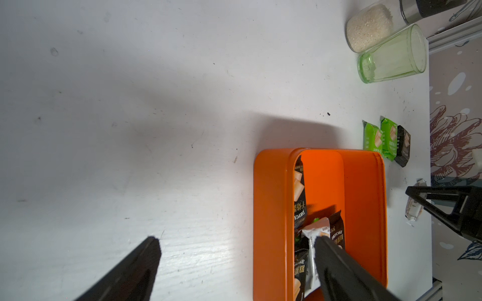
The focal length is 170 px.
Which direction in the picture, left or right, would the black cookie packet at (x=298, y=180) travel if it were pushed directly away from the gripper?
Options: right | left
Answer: right
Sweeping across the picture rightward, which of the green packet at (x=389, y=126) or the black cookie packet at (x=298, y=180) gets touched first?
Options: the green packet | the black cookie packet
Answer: the black cookie packet
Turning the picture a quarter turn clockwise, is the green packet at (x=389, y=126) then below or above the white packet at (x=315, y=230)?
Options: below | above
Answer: below
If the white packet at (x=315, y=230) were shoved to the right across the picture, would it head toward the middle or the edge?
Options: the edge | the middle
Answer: the edge
